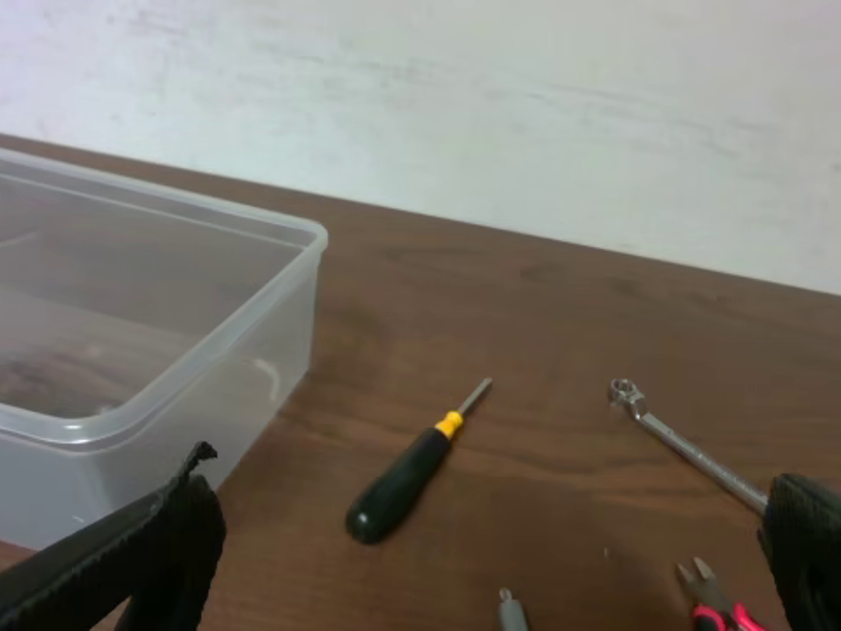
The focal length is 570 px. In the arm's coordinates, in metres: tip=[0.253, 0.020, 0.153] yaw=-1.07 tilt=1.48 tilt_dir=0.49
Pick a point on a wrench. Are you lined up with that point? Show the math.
Wrench: at (626, 397)
Going straight down, the gripper lands: below the picture
Error right in the picture: about 0.116 m
Error up in the picture: about 0.250 m
Picture right, in the arm's axes = (cos(yaw), sin(yaw)) = (cos(-1.07), sin(-1.07)) = (0.480, -0.877)
Picture up, in the arm's axes = (-sin(yaw), cos(yaw)) = (0.877, 0.480)
Move = error right * picture right + error up * picture up = 0.116 * (0.480, -0.877) + 0.250 * (0.877, 0.480) = (0.275, 0.018) m
Goal = tip + move = (0.253, 0.020) + (0.275, 0.018) = (0.528, 0.038) m
Distance to move = sqrt(0.275^2 + 0.018^2) = 0.276 m
Lined up (within 0.02 m)? 0.276 >= 0.02, so no
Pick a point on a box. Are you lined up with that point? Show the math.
Box: at (125, 288)
Going straight down, the gripper lands: below the picture
Error right in the picture: about -0.224 m
Error up in the picture: about 0.262 m
Picture right, in the arm's axes = (cos(yaw), sin(yaw)) = (cos(-1.07), sin(-1.07)) = (0.480, -0.877)
Picture up, in the arm's axes = (-sin(yaw), cos(yaw)) = (0.877, 0.480)
Move = error right * picture right + error up * picture up = -0.224 * (0.480, -0.877) + 0.262 * (0.877, 0.480) = (0.122, 0.322) m
Goal = tip + move = (0.253, 0.020) + (0.122, 0.322) = (0.375, 0.342) m
Distance to move = sqrt(0.122^2 + 0.322^2) = 0.344 m
Lined up (within 0.02 m)? 0.344 >= 0.02, so no
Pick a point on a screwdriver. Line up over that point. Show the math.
Screwdriver: at (381, 507)
Going straight down, the gripper lands: below the picture
Error right in the picture: about -0.034 m
Error up in the picture: about 0.127 m
Picture right, in the arm's axes = (cos(yaw), sin(yaw)) = (cos(-1.07), sin(-1.07)) = (0.480, -0.877)
Picture up, in the arm's axes = (-sin(yaw), cos(yaw)) = (0.877, 0.480)
Move = error right * picture right + error up * picture up = -0.034 * (0.480, -0.877) + 0.127 * (0.877, 0.480) = (0.095, 0.091) m
Goal = tip + move = (0.253, 0.020) + (0.095, 0.091) = (0.348, 0.111) m
Distance to move = sqrt(0.095^2 + 0.091^2) = 0.132 m
Lined up before the move (within 0.02 m)? 0.132 >= 0.02, so no
